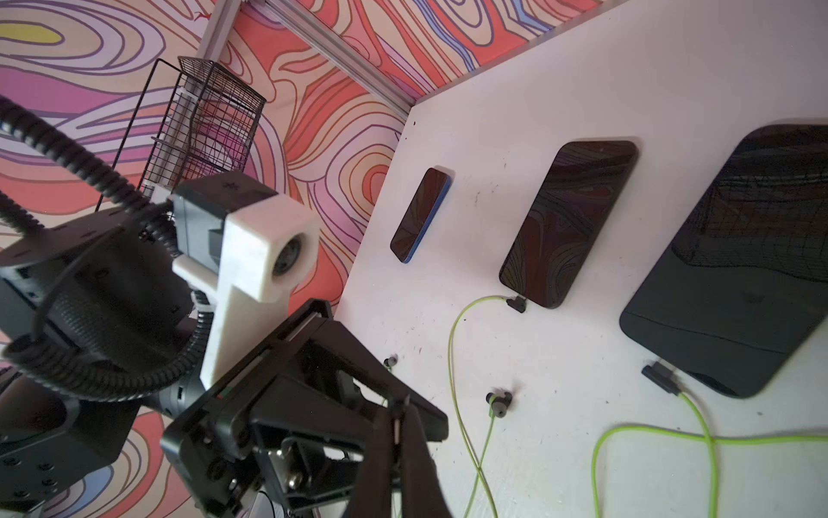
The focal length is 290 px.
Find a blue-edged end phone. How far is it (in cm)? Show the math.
Location: (432, 189)
Opposite edges: (398, 257), (441, 172)
Size in pixels = sqrt((441 - 398)^2 + (257 - 172)^2) = 95 px
Physical size ≈ 14.7 cm
Depth = focal length * physical size / size in pixels = 290 * 14.7 / 95 = 44.9 cm
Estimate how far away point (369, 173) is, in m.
0.698
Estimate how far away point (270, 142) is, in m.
0.593
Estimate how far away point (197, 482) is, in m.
0.124
